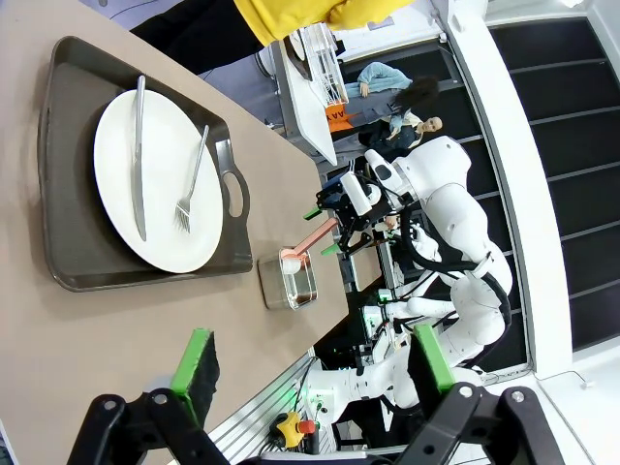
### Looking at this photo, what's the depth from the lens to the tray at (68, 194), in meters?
around 0.301 m

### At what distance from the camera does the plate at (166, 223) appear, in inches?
around 17.0 in

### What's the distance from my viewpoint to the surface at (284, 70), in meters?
around 1.308 m

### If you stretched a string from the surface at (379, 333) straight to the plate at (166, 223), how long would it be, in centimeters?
around 213.0 cm

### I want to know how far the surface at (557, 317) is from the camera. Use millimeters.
around 3778 mm

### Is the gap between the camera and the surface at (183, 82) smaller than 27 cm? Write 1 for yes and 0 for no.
0

